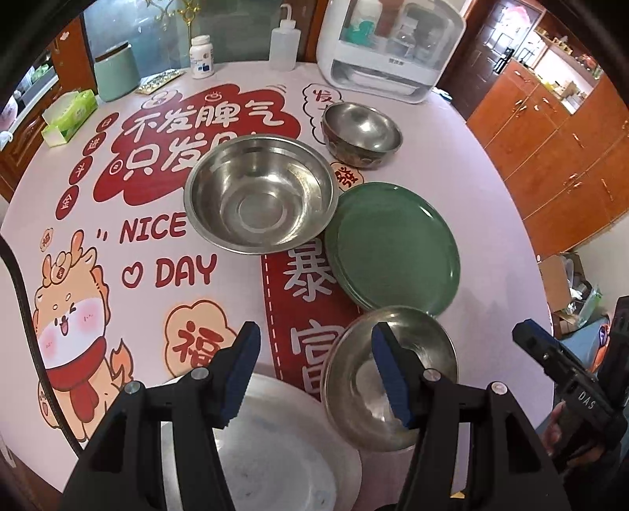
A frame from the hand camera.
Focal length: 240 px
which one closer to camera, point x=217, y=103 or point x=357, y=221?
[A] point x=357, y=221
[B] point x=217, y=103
A
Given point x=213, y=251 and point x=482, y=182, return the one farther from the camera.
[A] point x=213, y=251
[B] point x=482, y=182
B
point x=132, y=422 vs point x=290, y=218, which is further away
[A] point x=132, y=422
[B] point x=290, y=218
B
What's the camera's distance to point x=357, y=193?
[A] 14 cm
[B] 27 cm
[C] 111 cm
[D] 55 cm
B
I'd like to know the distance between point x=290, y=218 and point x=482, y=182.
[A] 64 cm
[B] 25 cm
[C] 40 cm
C
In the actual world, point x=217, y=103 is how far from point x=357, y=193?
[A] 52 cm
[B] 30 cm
B
